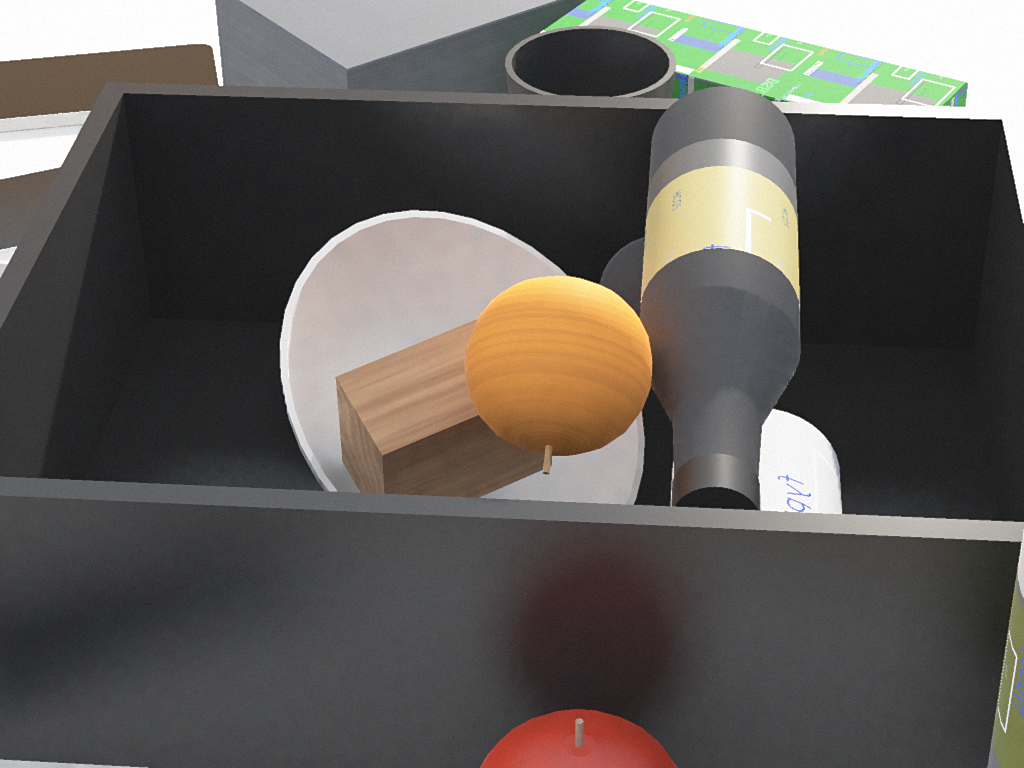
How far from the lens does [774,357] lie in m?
0.784

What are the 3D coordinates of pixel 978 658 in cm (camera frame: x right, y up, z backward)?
(15.3, -9.0, -71.8)

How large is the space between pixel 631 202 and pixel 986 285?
0.523 feet

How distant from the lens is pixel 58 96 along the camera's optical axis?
120.2 cm

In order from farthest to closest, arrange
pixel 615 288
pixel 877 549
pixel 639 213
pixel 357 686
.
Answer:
pixel 639 213, pixel 615 288, pixel 357 686, pixel 877 549

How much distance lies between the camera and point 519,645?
0.733 meters

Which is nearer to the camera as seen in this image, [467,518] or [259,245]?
[467,518]

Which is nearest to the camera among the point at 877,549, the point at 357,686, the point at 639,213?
the point at 877,549

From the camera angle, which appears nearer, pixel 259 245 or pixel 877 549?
pixel 877 549

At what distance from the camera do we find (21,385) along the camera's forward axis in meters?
0.828

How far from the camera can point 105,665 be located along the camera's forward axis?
0.755 metres

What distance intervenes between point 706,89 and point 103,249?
0.265 meters

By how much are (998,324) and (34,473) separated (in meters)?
0.399

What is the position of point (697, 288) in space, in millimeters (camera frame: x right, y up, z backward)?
(67, 35, -790)

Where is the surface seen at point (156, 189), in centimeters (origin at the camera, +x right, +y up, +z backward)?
(-16.0, 8.8, -98.3)

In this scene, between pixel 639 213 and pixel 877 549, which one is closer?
pixel 877 549

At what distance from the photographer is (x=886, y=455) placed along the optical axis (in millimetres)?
926

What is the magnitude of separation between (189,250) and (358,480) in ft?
0.663

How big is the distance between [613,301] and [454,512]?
0.108m

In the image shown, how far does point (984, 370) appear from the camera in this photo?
951 millimetres

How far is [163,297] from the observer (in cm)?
101.6

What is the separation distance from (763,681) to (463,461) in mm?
156

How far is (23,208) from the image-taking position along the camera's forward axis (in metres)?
1.100
